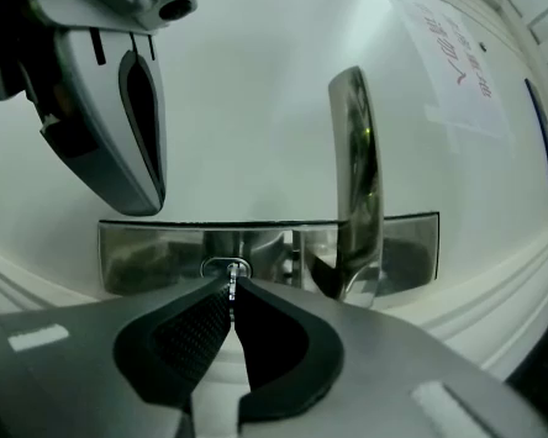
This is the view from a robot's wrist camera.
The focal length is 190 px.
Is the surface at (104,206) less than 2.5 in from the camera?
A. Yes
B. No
B. No

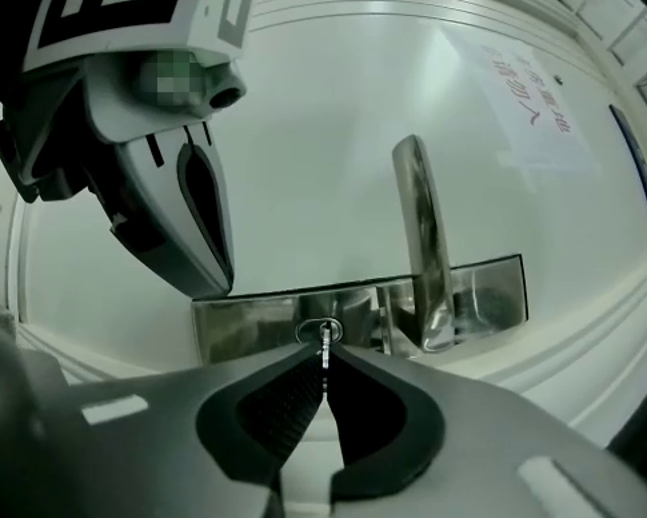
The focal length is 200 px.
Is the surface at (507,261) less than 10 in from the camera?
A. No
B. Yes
B. Yes

